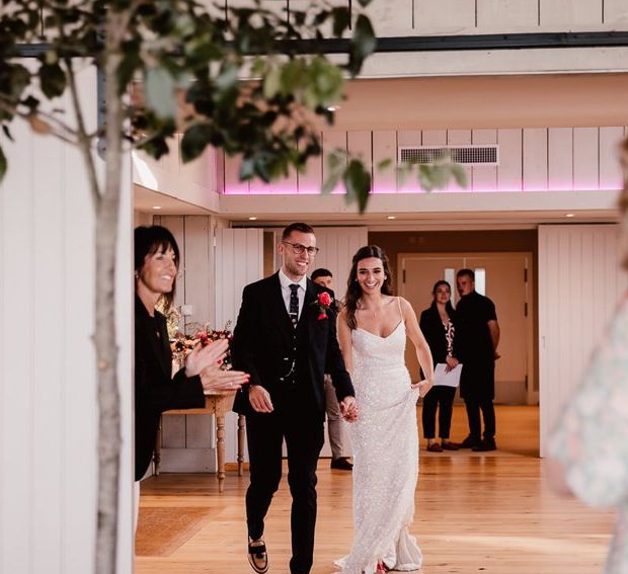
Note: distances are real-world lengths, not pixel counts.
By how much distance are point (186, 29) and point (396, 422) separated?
13.7ft

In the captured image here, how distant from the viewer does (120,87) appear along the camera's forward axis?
5.28ft

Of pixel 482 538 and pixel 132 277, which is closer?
pixel 132 277

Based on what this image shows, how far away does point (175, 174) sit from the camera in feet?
26.4

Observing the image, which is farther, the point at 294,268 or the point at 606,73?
the point at 294,268

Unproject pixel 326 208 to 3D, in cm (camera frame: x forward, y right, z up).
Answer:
(983, 12, 74)

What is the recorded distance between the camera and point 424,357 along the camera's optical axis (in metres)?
5.75

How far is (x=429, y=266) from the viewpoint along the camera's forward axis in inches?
624

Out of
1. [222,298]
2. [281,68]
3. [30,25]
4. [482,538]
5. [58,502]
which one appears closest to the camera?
[281,68]

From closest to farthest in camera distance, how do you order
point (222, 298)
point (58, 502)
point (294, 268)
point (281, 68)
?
point (281, 68) → point (58, 502) → point (294, 268) → point (222, 298)

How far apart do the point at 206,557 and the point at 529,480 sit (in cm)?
364

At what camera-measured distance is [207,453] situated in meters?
9.12

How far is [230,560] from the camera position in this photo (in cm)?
581

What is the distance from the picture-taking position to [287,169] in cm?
181

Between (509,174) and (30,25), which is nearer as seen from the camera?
(30,25)

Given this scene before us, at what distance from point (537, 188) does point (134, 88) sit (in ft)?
22.3

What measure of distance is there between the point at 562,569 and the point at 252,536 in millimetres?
1681

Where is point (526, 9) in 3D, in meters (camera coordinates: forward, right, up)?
(3.65, 0.74, 0.96)

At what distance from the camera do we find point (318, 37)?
6.63ft

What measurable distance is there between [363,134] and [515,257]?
6.39m

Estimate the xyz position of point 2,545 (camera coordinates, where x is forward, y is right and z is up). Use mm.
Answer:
(3627, -1089, -903)

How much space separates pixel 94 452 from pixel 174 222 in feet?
20.4

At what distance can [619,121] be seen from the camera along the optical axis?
5610 millimetres
